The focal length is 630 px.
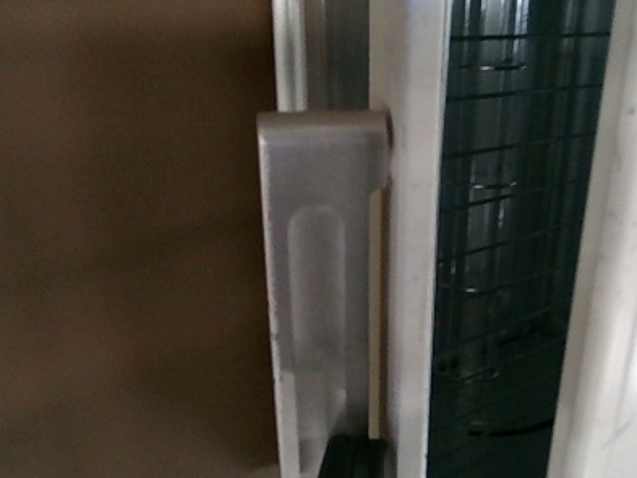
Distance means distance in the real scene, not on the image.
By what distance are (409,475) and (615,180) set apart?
85 mm

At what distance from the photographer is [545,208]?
38.4cm

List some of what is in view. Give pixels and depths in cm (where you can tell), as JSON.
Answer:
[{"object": "wire rack", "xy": [503, 183]}, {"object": "brushed-metal handle bracket", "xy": [320, 298], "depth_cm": 14.4}, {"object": "oven door", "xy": [417, 54], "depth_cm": 12.1}]

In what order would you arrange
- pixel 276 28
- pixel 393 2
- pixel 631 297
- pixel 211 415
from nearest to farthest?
1. pixel 393 2
2. pixel 631 297
3. pixel 276 28
4. pixel 211 415

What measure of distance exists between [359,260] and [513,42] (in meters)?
0.238

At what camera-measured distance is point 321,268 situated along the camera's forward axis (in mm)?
141

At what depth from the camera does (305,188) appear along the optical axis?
5.30 inches

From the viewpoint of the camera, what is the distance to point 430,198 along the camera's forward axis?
0.130 m

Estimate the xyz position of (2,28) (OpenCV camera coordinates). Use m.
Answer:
(-0.115, -0.077, 0.246)

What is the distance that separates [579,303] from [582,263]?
0.036 ft

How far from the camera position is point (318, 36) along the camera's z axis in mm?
257

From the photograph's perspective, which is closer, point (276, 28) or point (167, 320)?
point (276, 28)

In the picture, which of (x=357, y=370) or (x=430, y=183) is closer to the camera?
(x=430, y=183)

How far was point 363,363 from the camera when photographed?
0.487 feet

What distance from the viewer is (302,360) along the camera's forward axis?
0.491 ft

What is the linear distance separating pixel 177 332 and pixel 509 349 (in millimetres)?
213

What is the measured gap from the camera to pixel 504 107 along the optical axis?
13.45 inches

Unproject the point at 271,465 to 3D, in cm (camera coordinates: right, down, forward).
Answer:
(-2.8, 13.9, 38.6)
